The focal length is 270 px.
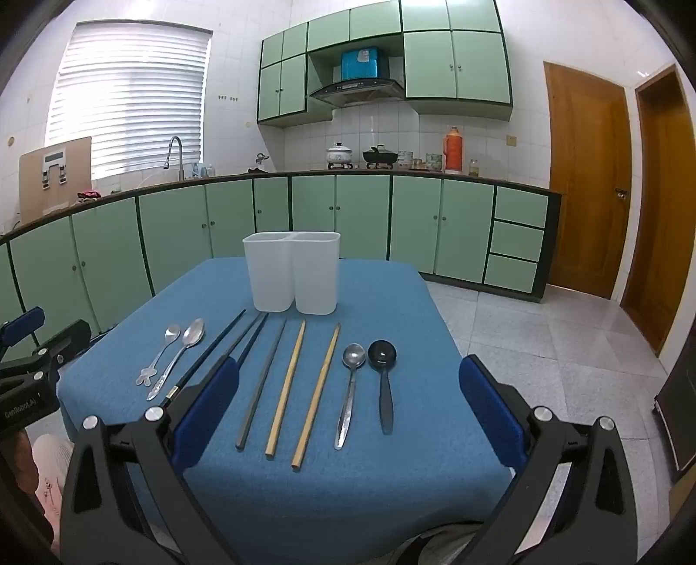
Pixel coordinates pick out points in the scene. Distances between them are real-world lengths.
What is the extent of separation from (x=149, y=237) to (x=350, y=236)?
58.56 inches

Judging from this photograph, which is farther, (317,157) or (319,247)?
(317,157)

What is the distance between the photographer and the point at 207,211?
1542 mm

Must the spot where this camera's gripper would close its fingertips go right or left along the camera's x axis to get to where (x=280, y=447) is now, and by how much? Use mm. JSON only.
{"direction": "left", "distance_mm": 64}

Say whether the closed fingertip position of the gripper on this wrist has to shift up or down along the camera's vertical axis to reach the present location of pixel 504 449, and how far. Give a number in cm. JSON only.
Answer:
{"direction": "down", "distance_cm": 1.7}

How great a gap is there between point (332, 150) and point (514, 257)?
168.9 cm

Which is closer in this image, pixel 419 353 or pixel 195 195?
pixel 419 353

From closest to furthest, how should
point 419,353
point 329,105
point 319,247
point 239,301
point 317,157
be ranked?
point 419,353, point 319,247, point 239,301, point 329,105, point 317,157

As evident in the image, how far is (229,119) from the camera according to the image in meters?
1.979

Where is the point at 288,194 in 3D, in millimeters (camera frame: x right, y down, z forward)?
(-552, -812, 2250)

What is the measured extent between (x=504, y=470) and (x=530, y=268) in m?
1.760

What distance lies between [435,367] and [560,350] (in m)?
1.305

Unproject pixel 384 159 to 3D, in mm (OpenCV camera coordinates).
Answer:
(276, -1014, 1979)

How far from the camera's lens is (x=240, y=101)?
200.3 cm

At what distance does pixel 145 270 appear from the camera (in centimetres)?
124.0

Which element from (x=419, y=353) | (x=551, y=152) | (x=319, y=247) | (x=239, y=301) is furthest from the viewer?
(x=551, y=152)

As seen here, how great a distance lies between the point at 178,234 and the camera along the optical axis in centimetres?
139.1

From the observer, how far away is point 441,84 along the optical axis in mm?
1421

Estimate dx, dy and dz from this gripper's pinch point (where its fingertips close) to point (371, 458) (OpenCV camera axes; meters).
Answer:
(0.017, 0.113, 0.066)

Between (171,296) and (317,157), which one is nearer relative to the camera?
(171,296)

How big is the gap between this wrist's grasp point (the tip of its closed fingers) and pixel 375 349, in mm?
198

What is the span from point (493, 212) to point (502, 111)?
821 mm

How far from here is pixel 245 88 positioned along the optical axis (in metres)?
1.984

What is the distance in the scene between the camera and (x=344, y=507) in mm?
151

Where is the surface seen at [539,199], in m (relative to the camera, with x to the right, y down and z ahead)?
(1.213, -0.553, 1.336)

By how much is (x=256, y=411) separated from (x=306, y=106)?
8.116ft

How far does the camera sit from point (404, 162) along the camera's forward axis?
5.910 feet
